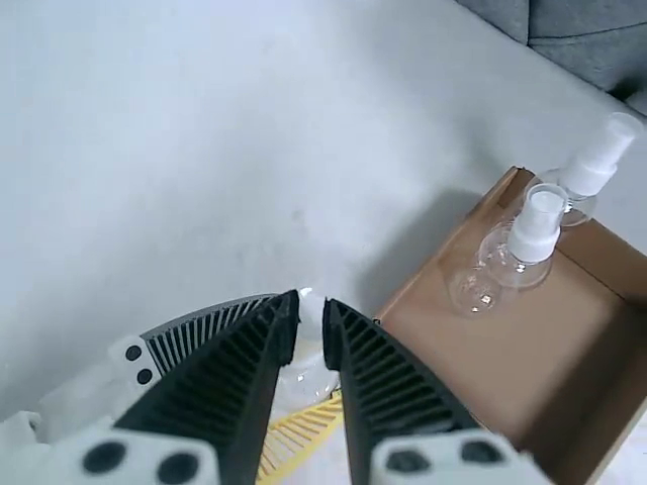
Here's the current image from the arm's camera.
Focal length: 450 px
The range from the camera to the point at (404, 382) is 93 mm.
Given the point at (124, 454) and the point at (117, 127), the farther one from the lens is the point at (117, 127).
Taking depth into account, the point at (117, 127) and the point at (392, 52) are 253 mm apart.
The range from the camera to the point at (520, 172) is 338 mm.
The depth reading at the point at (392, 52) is 420 mm.
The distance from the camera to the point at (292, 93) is 403 mm.
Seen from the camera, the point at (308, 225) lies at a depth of 362 mm.
